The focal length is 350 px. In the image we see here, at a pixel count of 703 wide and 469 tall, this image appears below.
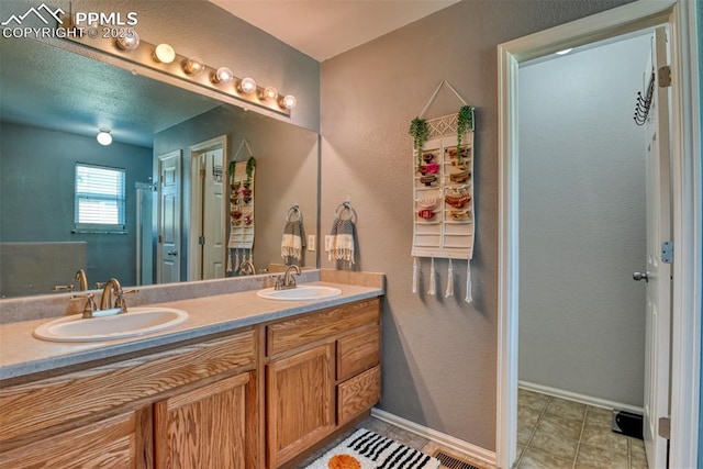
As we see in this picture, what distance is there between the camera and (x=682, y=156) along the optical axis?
4.27 ft

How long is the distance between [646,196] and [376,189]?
5.15 ft

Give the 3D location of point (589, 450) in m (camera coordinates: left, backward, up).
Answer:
(-1.27, -1.87, -1.16)

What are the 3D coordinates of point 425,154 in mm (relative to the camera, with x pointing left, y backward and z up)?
(-418, -1964, 452)

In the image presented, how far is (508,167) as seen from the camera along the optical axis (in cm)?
169

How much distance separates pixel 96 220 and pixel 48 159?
289mm

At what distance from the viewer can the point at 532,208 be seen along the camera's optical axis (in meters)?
2.61

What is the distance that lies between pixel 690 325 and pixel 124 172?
2435mm

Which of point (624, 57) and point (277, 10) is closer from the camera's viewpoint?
point (277, 10)

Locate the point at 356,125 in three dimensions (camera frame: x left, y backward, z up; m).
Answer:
(-0.03, -2.30, 0.72)

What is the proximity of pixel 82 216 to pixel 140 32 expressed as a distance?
0.88 meters

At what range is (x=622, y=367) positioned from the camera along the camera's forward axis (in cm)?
228

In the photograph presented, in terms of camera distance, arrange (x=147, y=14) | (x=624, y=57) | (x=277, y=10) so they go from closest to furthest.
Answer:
(x=147, y=14)
(x=277, y=10)
(x=624, y=57)

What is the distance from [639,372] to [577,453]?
805 millimetres

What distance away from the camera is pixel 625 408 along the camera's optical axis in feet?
7.44

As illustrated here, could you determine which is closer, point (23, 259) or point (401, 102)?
point (23, 259)

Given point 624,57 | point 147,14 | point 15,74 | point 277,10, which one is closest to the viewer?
point 15,74

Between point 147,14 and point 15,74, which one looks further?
point 147,14

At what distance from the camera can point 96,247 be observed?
154cm

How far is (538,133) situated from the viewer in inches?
103

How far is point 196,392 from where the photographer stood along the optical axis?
127cm

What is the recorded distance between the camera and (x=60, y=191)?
4.73ft

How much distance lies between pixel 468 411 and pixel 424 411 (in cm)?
27
